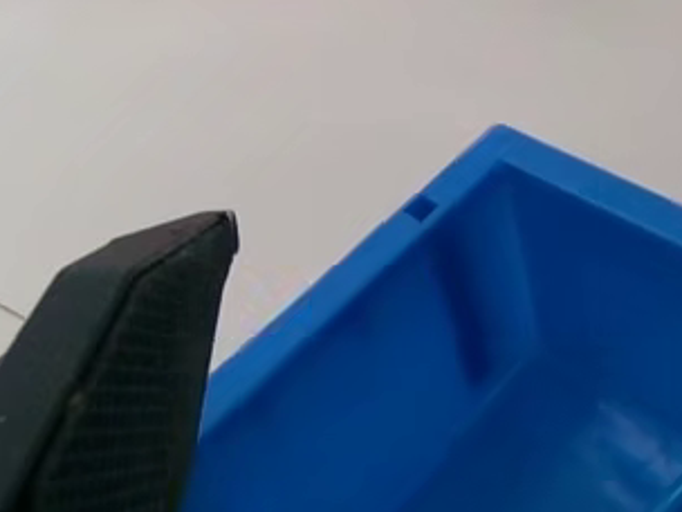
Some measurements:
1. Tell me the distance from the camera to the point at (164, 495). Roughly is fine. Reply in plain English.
I'd estimate 8 centimetres.
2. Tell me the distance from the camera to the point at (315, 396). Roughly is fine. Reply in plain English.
I'd estimate 22 centimetres.
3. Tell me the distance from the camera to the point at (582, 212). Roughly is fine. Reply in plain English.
I'd estimate 22 centimetres.
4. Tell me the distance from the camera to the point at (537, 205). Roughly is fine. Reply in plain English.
I'd estimate 23 centimetres.
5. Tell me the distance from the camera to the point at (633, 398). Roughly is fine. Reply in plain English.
I'd estimate 26 centimetres.
